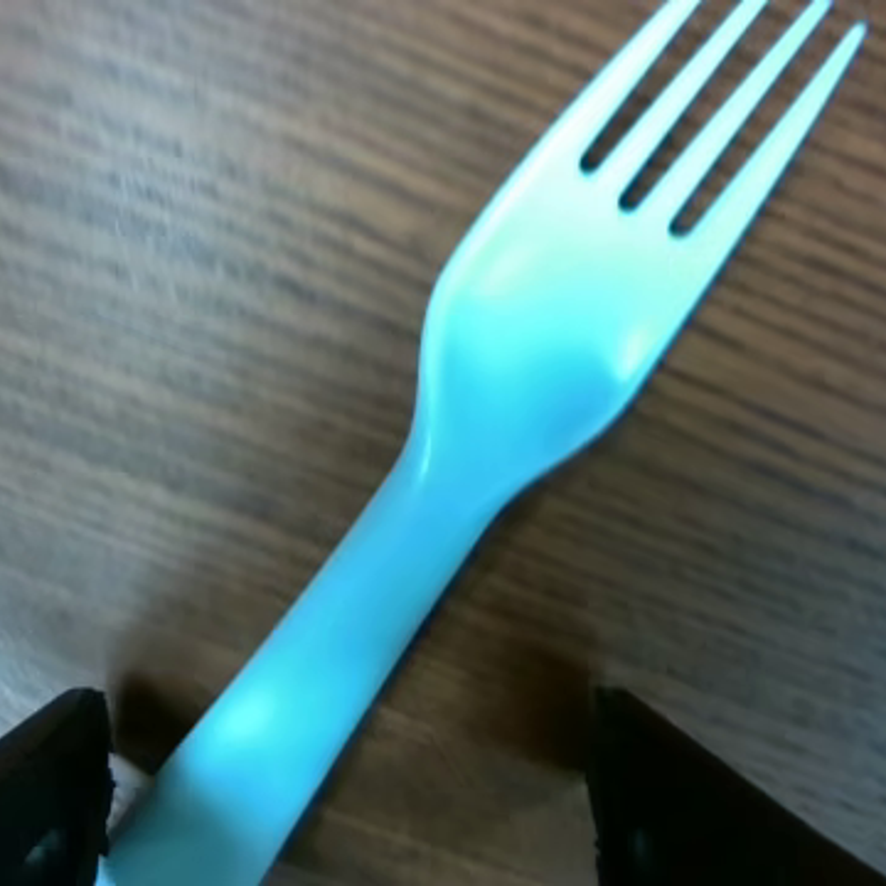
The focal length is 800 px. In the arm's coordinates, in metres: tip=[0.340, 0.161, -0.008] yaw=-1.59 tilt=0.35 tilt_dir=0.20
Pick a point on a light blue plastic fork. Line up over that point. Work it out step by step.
Light blue plastic fork: pixel (574, 281)
Going straight down, the gripper lands at: (347, 713)
Offset right in the picture: about 0.026 m
Offset up in the picture: about 0.053 m
Picture right, in the arm's axes = (cos(yaw), sin(yaw)) = (cos(-1.59), sin(-1.59)) = (-0.019, -1.000)
Picture up, in the arm's axes = (-sin(yaw), cos(yaw)) = (1.000, -0.019)
Move = offset right * picture right + offset up * picture up = 0.026 * (-0.019, -1.000) + 0.053 * (1.000, -0.019) = (0.053, -0.027) m
Target = tip + move = (0.340, 0.161) + (0.053, -0.027) = (0.393, 0.134) m
Distance to move = sqrt(0.053^2 + (-0.027)^2) = 0.059 m
Lined up already (within 0.02 m)? 0.059 >= 0.02, so no
